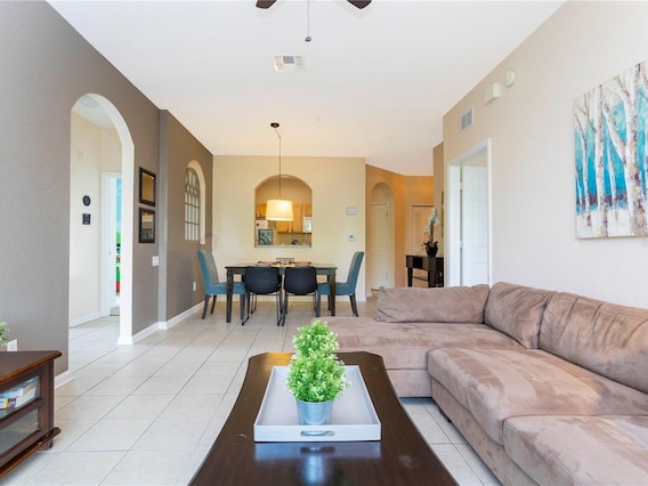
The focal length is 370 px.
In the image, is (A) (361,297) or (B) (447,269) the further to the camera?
(A) (361,297)

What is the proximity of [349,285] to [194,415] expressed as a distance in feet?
10.8

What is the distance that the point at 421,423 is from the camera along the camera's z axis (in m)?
2.13

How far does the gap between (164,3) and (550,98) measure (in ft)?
9.11

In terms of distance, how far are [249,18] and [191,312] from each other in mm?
4138

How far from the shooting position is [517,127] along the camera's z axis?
10.1 ft

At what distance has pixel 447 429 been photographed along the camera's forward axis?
2063 mm

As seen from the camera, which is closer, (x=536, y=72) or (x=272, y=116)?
(x=536, y=72)

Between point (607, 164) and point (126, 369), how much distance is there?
3717 millimetres

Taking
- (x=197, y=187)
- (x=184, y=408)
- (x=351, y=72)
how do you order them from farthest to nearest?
(x=197, y=187), (x=351, y=72), (x=184, y=408)

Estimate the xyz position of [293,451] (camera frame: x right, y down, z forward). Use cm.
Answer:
(-9, 62, 109)

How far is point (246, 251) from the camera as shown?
6.68m

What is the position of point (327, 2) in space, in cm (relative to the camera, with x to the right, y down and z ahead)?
(2, -164, 250)

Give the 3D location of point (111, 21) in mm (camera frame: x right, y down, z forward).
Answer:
(-1567, -1631, 2659)

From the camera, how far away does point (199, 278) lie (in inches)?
233

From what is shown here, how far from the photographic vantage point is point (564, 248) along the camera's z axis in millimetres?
2537

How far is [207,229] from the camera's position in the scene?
21.1 ft

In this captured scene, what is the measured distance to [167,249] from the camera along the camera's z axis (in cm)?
450

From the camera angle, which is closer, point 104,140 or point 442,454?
point 442,454

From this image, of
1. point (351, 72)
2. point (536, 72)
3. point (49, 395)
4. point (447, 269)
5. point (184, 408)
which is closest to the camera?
point (49, 395)

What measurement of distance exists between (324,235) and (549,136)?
4425 millimetres

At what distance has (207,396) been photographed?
2494 mm

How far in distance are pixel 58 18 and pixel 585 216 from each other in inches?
150
